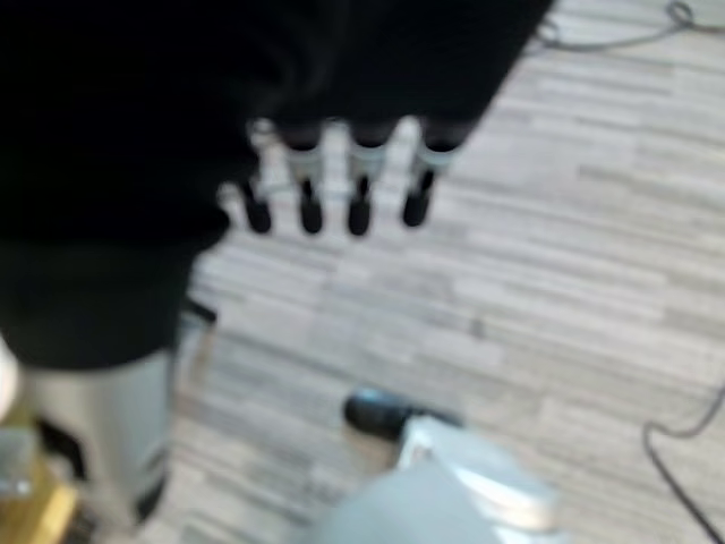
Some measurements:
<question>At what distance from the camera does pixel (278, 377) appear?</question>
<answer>63.9 cm</answer>
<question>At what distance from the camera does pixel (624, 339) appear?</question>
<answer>57.3 cm</answer>
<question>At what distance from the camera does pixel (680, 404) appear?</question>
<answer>52.9 cm</answer>
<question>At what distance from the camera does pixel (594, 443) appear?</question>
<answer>52.8 cm</answer>
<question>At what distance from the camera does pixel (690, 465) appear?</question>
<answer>50.0 cm</answer>
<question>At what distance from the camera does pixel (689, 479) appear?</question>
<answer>49.4 cm</answer>
